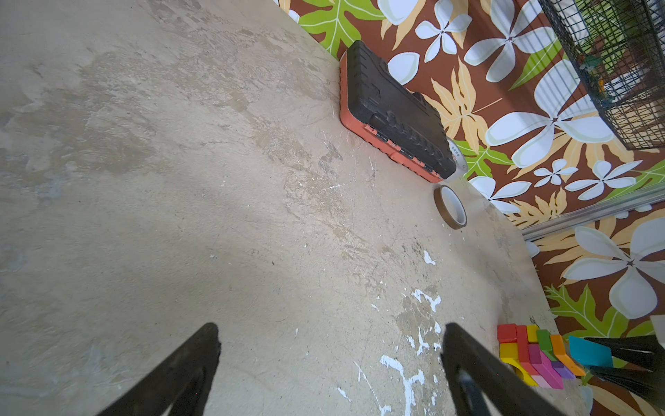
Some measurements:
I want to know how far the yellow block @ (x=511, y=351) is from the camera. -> 38.6 centimeters
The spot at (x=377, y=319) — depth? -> 27.0 centimeters
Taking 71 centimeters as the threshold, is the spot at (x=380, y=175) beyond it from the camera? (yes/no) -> No
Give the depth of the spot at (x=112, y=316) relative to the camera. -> 14.7 centimeters
